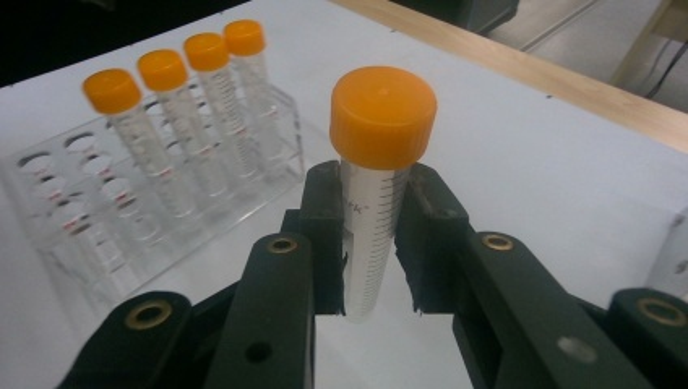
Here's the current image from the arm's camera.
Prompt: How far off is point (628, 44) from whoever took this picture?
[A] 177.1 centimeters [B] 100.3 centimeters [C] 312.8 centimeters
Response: [A] 177.1 centimeters

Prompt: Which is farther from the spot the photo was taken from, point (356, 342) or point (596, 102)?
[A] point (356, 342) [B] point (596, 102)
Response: [B] point (596, 102)

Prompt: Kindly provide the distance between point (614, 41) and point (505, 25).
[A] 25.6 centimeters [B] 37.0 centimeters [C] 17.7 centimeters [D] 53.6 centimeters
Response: [D] 53.6 centimeters

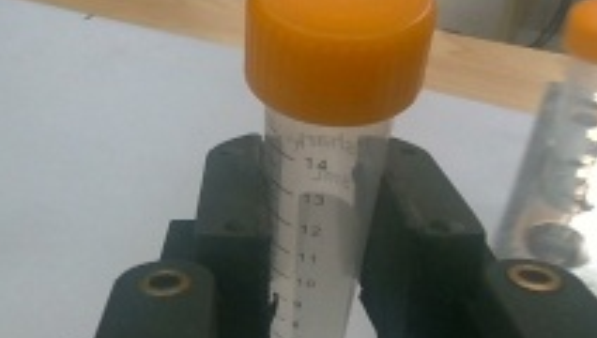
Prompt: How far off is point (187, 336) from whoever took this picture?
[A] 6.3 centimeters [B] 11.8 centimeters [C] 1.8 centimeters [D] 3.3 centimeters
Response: [A] 6.3 centimeters

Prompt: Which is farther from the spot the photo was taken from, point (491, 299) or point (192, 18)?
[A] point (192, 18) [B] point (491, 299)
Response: [A] point (192, 18)

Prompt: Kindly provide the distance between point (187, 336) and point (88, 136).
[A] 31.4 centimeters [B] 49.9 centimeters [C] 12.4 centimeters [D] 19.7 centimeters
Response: [A] 31.4 centimeters

